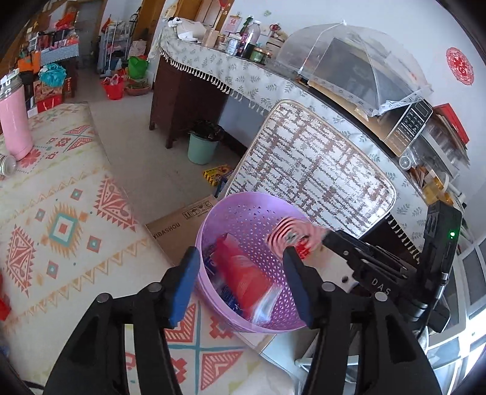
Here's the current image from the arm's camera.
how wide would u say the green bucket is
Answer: The green bucket: about 7.9 in.
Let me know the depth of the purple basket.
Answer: It's roughly 12.7 in from the lens.
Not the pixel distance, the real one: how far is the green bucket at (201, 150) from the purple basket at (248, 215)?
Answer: About 44.6 in apart.
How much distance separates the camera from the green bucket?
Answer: That's 52.4 in.
